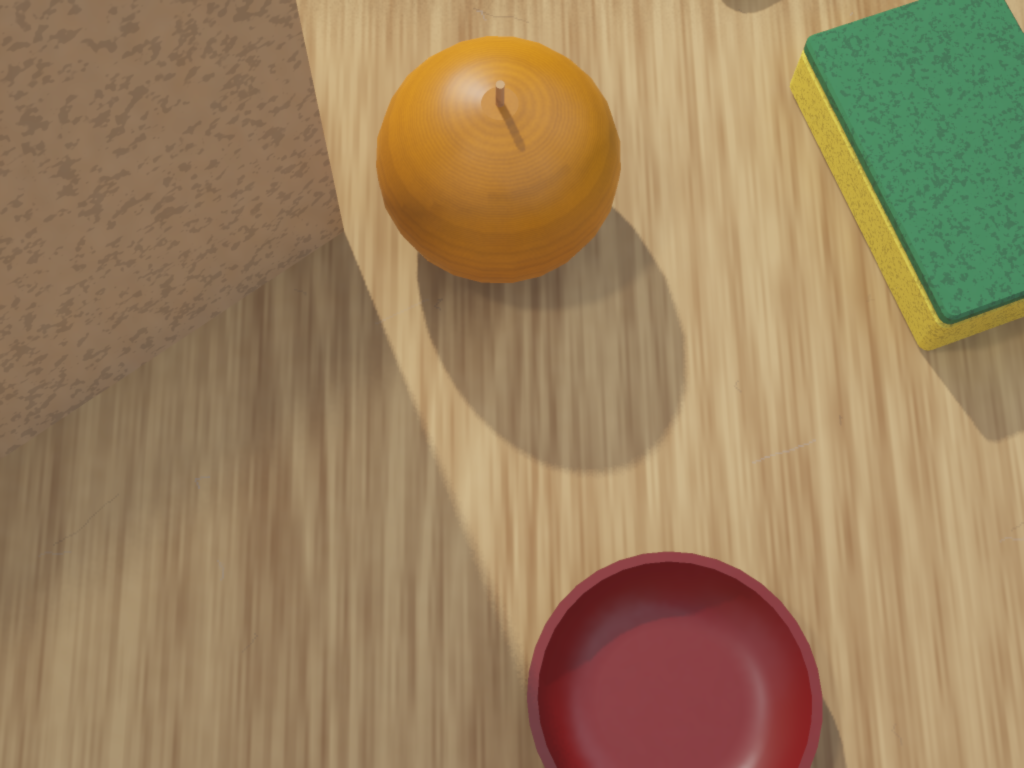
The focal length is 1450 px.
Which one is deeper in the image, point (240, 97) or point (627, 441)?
point (627, 441)
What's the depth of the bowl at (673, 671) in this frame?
42.2cm
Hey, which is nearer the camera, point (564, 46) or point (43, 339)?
point (43, 339)
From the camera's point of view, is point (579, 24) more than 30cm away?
yes
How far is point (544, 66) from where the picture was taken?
41.9cm
